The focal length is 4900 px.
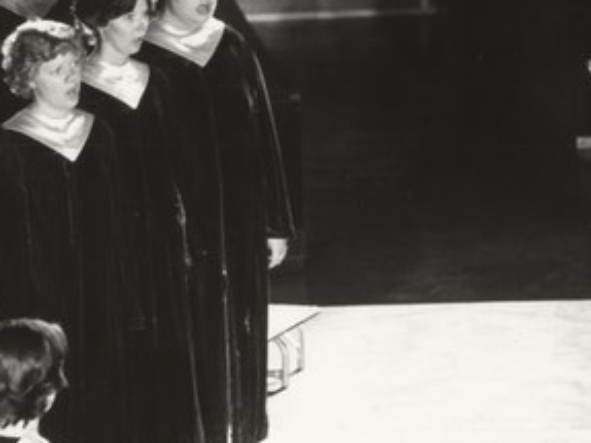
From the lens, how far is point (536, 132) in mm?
12426

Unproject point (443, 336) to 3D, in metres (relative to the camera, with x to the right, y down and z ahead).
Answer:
(0.36, 0.28, 11.99)

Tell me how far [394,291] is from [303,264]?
0.24 m

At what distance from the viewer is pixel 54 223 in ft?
37.8

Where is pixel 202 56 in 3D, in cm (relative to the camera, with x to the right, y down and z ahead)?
(-22, -40, 1183)

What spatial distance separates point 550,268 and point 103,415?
1276mm

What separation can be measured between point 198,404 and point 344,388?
0.36 m

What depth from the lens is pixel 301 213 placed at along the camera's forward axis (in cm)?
1211

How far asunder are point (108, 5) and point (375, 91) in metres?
1.02

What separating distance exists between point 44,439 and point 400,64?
8.14 ft

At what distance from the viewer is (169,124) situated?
11.7 m

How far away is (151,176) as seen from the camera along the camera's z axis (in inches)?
461

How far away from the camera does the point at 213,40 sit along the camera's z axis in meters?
11.9

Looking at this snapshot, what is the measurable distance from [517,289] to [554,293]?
0.10 meters

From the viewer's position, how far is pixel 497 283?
12220 millimetres

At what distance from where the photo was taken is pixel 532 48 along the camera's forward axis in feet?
41.4

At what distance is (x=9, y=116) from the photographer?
11.5 m

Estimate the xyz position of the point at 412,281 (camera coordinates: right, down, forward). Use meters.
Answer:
(0.29, 0.15, 12.23)
